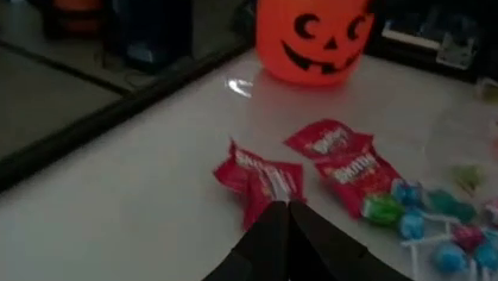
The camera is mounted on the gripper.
If we only count the gripper's forward direction, how far is the green candy at x=384, y=211 from the fingertips?
[a] 19.3 cm
[b] 13.1 cm
a

If we only count the gripper's forward direction, how far is the red packet at x=326, y=138 from the fingertips?
[a] 31.6 cm
[b] 17.0 cm
a

Left or right: which way must the jaws travel to line up with the green candy at x=384, y=211?
[a] left
[b] right
b

Check whether the end effector's approach axis comes within 5 cm of the red packet at x=326, y=138.
[a] No
[b] Yes
a

